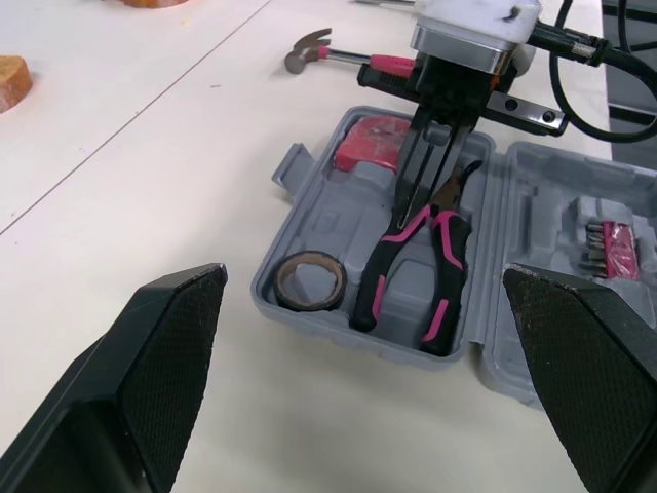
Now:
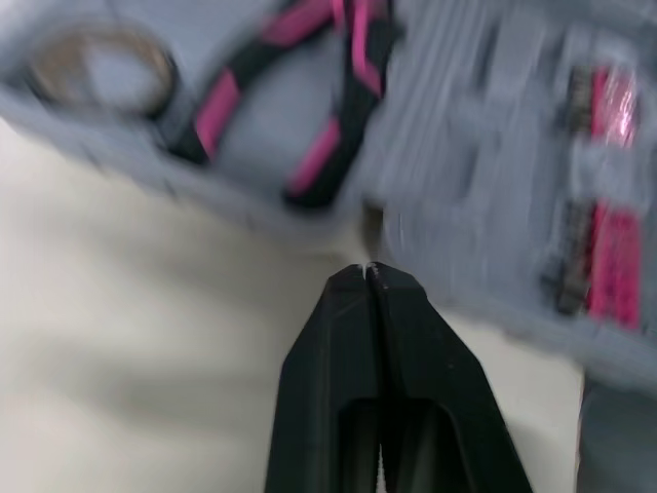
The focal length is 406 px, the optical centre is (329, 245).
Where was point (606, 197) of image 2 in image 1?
hidden
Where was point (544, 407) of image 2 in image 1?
[486, 413]
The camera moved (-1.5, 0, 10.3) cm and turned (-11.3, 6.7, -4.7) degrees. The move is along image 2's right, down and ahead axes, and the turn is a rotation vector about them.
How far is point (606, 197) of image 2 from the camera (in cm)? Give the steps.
Match in image 1: hidden, so can't triangulate
Depth by eye ≈ 14.9 cm
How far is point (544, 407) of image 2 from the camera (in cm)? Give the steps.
Match in image 1: (486, 413)
Lens distortion: small
Without the rotation = (486, 413) rotated by (11.3, -6.7, 4.7) degrees = (416, 330)
Disparity in x = 416 - 544 = -128 px
Pixels from centre = 416 - 329 = 87 px
Depth = (focal length * move right - pixels from centre * move ahead) / disparity = (406 * (-1.5) - 87 * 10.3) / (-128) = (-609 - 896.1) / (-128) = -1505.1 / (-128) = 11.8 cm
